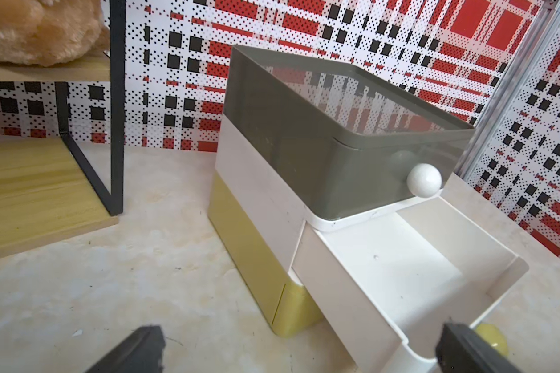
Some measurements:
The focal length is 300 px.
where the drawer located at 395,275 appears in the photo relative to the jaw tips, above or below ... above
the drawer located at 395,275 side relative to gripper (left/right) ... right
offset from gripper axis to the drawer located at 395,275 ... 10 cm right, 14 cm down
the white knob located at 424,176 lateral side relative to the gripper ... right
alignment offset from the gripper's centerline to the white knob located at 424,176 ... 11 cm right, 3 cm down
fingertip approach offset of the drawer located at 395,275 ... 16 cm
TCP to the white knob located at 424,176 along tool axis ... 17 cm
